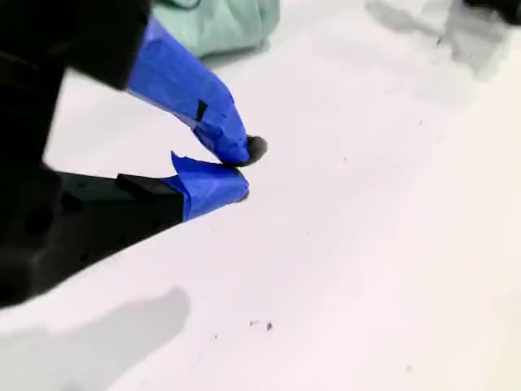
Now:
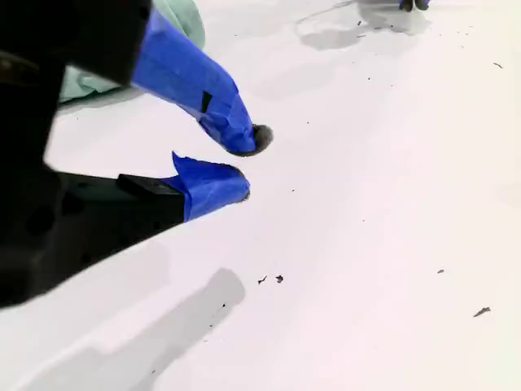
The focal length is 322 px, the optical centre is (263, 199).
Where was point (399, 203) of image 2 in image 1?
[400, 276]
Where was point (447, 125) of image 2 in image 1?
[479, 206]
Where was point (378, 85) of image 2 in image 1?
[432, 135]
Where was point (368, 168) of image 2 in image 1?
[387, 229]
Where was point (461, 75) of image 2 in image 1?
out of view
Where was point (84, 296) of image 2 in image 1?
[117, 274]
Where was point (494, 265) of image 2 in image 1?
[457, 365]
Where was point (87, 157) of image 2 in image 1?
[143, 133]
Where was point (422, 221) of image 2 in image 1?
[414, 301]
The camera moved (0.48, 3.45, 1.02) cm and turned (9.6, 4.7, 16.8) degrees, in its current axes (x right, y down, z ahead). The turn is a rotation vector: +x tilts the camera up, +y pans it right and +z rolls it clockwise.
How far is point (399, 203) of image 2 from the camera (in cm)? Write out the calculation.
In image 1: (400, 276)
Lens distortion: small
Without the rotation = (400, 276) rotated by (-9.6, -4.7, -16.8) degrees = (400, 291)
Parallax in y = 291 − 203 = 88 px
Pixels from centre = 291 − 199 = 92 px
Depth = (focal length × move down − pixels from centre × move ahead) / parallax = (322 × 3.45 − 92 × 1.02) / 88 = (1110.9 − 93.84) / 88 = 1017.06 / 88 = 11.6 cm
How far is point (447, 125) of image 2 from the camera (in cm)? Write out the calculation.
In image 1: (479, 206)
Lens distortion: small
Without the rotation = (479, 206) rotated by (-9.6, -4.7, -16.8) degrees = (444, 202)
Parallax in y = 202 − 125 = 77 px
Pixels from centre = 202 − 199 = 3 px
Depth = (focal length × move down − pixels from centre × move ahead) / parallax = (322 × 3.45 − 3 × 1.02) / 77 = (1110.9 − 3.06) / 77 = 1107.84 / 77 = 14.4 cm
